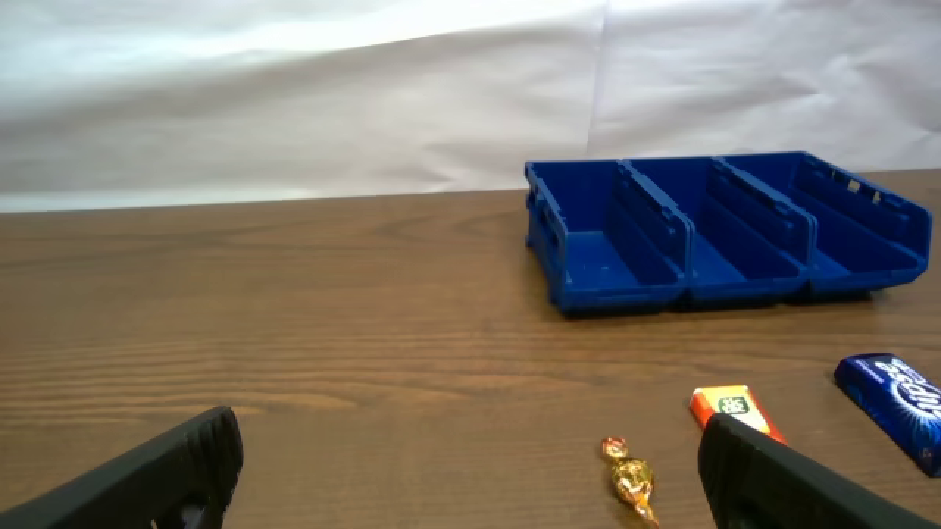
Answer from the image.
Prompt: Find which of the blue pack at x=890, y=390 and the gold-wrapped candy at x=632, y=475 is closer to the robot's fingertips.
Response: the gold-wrapped candy

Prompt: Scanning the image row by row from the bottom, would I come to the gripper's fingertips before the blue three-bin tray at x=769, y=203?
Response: yes

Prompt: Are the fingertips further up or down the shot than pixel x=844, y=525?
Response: up

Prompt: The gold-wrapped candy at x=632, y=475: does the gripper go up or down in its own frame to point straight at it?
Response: down

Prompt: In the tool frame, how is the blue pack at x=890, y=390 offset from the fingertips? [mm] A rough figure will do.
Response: 252 millimeters right, 122 millimeters down, 170 millimeters forward

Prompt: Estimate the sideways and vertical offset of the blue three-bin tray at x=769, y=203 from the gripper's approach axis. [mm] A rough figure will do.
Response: 243 millimeters right, 59 millimeters down

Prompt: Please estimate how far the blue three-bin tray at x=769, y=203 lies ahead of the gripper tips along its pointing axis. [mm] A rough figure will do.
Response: 330 millimeters

